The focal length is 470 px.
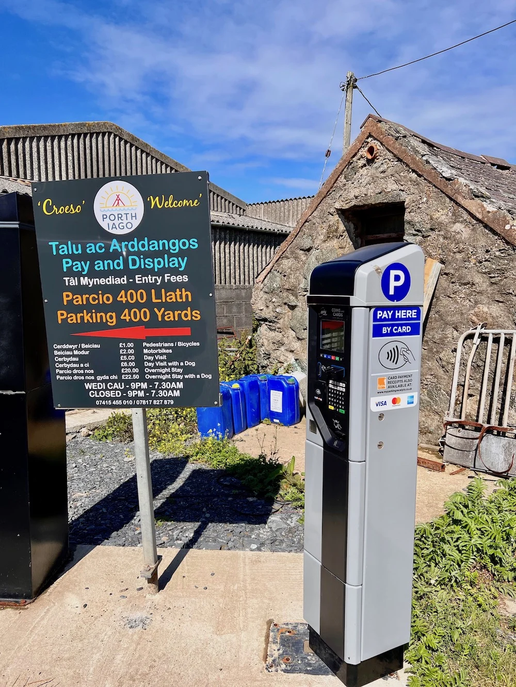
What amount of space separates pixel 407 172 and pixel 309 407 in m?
5.05

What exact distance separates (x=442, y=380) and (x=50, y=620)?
5.23 meters

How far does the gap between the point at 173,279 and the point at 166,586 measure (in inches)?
86.2

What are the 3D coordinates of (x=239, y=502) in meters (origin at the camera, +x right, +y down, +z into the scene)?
(-0.19, 1.61, 4.79)

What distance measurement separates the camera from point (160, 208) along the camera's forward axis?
2967 millimetres

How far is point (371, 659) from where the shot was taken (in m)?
2.53

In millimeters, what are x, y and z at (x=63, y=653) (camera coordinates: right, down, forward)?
(-1137, 1810, 2762)

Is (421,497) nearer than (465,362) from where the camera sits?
Yes

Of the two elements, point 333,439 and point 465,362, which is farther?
point 465,362

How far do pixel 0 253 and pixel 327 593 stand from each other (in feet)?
9.40

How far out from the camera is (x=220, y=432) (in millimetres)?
6613

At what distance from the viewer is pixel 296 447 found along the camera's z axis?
21.5ft

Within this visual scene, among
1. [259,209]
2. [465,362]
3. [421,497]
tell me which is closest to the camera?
[421,497]

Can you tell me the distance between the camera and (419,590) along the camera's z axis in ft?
10.5

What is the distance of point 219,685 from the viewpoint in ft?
8.26

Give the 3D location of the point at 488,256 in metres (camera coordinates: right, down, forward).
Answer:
(2.86, -1.08, 5.88)

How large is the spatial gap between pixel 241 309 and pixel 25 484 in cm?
904

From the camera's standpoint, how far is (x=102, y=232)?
303cm

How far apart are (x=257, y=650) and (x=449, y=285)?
5024 millimetres

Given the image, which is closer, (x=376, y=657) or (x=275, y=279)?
(x=376, y=657)

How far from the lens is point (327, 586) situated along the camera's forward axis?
258cm

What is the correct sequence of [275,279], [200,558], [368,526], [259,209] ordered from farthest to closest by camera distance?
[259,209], [275,279], [200,558], [368,526]

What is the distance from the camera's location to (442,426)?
6.35 metres
